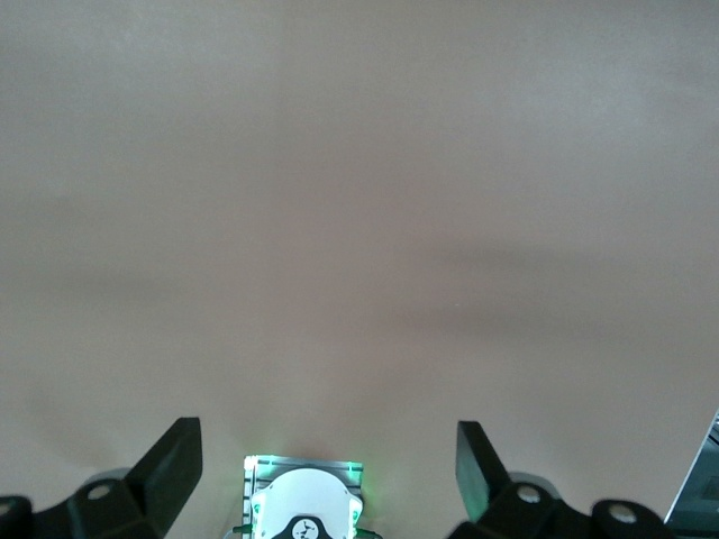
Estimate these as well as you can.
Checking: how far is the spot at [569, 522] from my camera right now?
10.1 cm
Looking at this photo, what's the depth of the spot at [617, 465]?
73.9 cm
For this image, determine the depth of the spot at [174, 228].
58.2 cm
